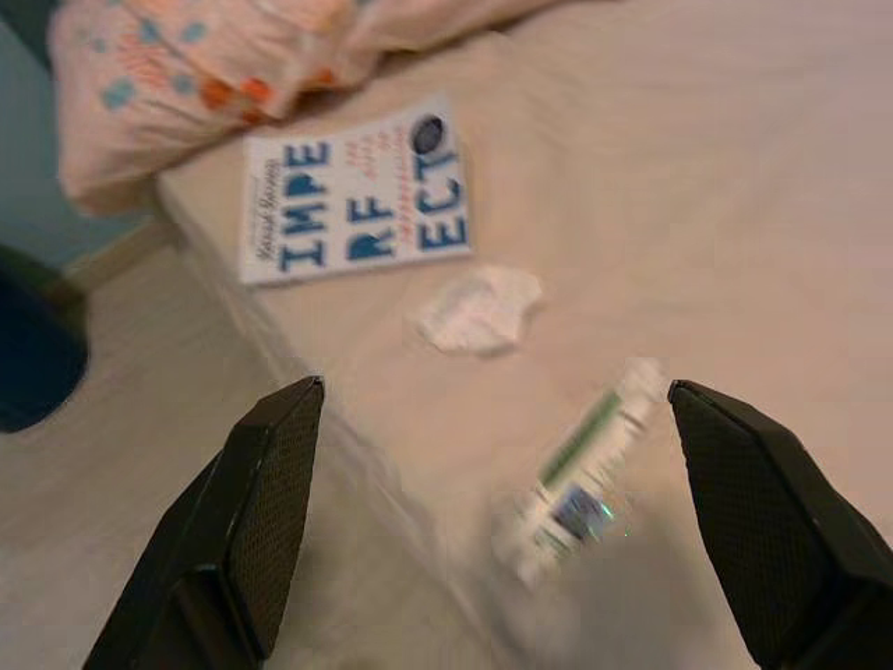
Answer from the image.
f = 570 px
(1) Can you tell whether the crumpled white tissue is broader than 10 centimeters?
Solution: No.
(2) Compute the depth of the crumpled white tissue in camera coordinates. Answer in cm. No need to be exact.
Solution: Somewhere near 38 centimeters.
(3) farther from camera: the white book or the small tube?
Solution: The white book is deeper.
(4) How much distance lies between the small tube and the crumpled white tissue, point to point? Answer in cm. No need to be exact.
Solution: It comes to 13 centimeters.
